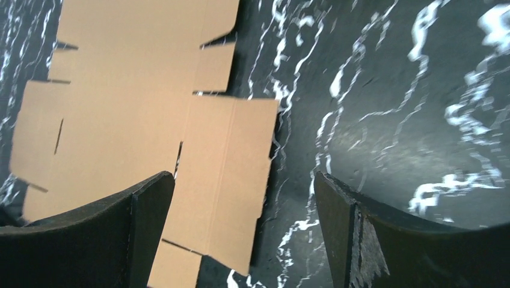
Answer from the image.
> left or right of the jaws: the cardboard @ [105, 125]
Left.
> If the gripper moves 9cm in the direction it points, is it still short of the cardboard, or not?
Yes.
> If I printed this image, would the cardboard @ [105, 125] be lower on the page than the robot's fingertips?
No.
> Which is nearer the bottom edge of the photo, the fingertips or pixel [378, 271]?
Pixel [378, 271].
